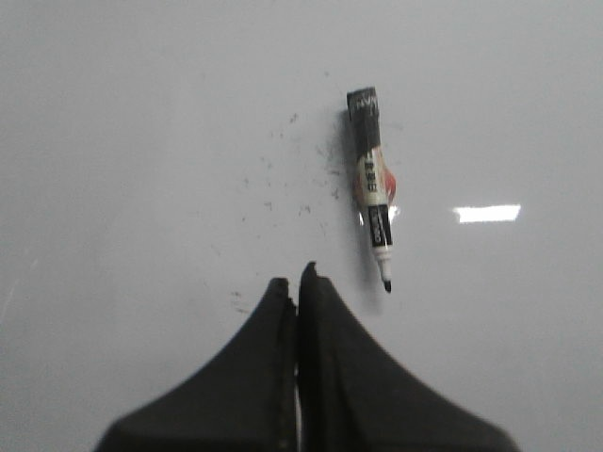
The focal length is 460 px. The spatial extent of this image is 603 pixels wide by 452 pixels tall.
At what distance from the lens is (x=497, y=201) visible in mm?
337

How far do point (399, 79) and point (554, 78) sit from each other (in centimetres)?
11.2

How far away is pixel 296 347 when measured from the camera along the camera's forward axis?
0.364 feet

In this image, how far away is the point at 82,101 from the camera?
1.187 ft

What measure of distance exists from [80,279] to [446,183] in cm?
28.2

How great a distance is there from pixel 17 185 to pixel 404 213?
11.68 inches

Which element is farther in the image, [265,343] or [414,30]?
[414,30]

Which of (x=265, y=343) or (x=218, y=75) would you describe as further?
(x=218, y=75)

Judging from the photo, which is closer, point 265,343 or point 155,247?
point 265,343

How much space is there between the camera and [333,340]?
89 millimetres

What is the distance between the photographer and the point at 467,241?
336 mm

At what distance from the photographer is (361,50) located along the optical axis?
0.353 meters

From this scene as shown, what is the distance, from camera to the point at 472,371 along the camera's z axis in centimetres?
32.8

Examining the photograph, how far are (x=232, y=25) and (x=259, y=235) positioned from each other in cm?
16.4

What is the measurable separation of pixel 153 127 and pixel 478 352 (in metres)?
0.291

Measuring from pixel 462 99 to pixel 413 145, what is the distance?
50mm

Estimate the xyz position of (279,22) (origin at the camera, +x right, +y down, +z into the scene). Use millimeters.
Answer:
(-18, -141, 358)

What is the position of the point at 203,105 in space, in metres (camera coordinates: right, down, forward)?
(-0.076, -0.076, 0.356)

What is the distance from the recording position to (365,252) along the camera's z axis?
340mm

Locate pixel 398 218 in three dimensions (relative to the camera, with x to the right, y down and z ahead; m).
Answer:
(0.071, 0.010, 0.341)

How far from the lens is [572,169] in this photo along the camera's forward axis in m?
0.336
